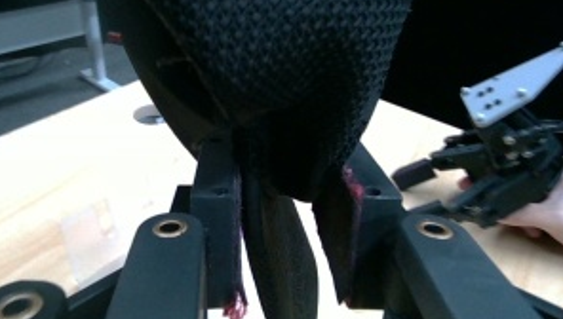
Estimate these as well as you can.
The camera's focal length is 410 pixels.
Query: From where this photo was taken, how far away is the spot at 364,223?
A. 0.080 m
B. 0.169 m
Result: A.
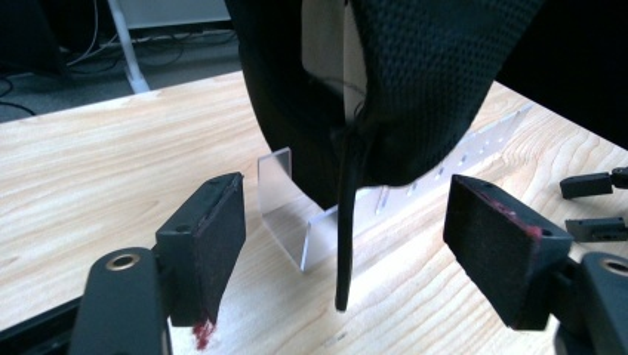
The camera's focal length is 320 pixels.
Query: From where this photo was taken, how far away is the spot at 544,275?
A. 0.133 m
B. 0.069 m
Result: B.
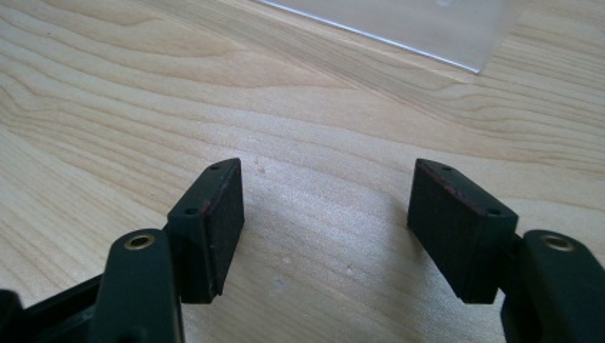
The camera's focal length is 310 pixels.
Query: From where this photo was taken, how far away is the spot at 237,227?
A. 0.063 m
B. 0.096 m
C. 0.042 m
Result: B.
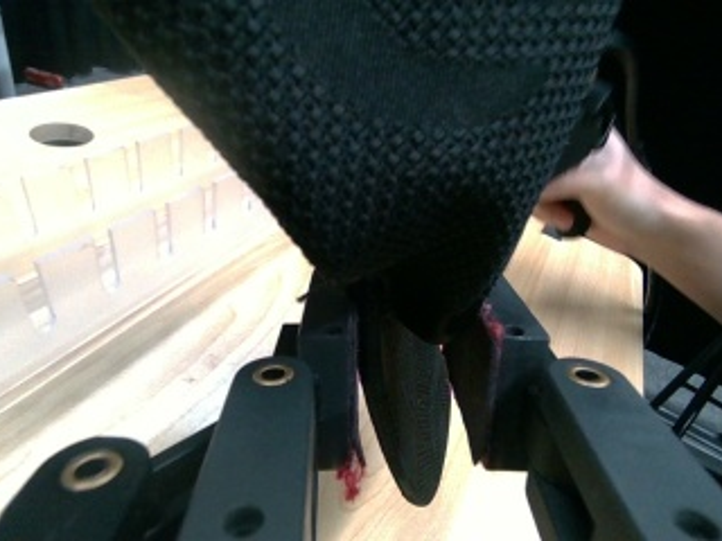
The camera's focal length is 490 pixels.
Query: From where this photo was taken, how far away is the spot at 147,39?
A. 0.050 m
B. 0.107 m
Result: A.
